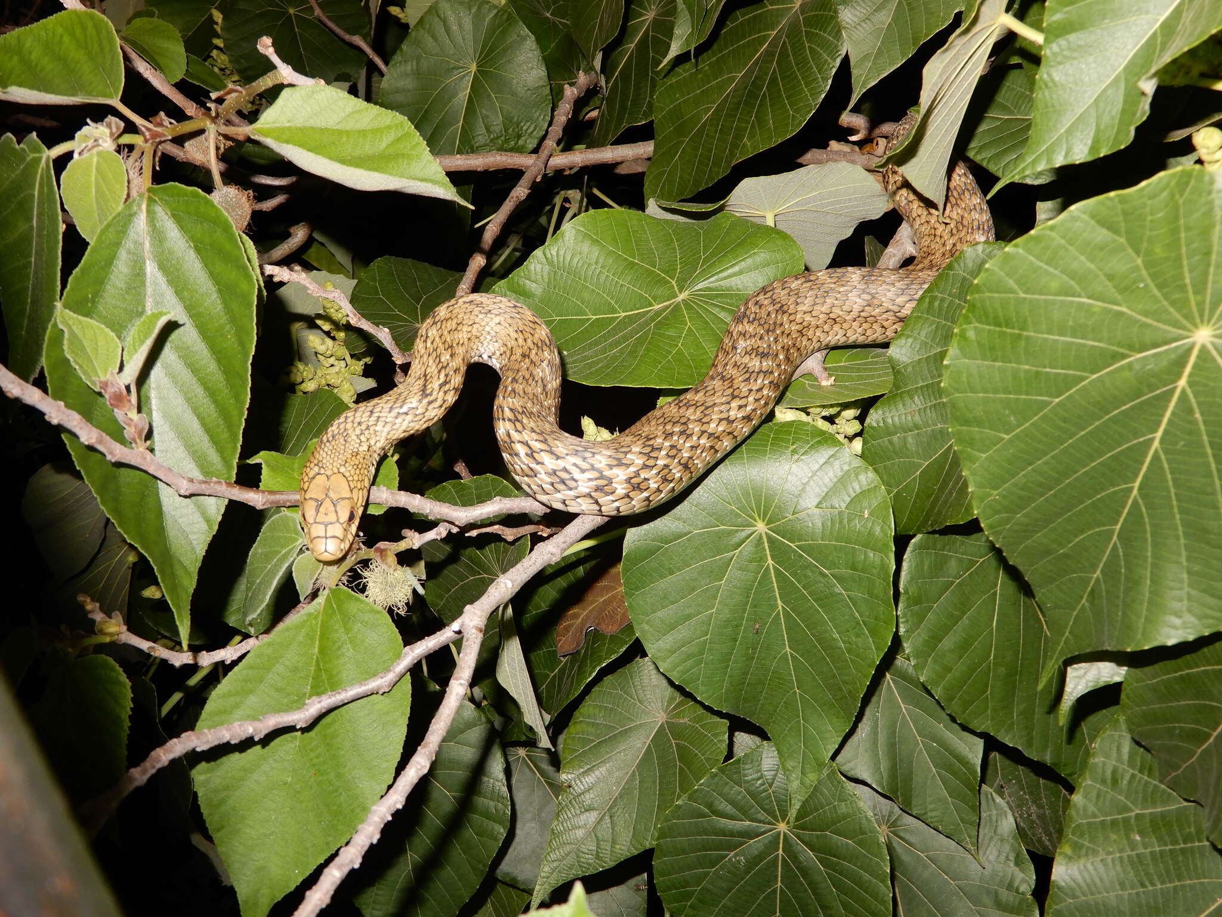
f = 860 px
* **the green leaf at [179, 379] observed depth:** 38.1 cm
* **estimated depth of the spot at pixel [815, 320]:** 55.9 cm
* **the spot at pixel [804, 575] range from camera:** 48.8 cm
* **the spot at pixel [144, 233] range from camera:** 37.9 cm
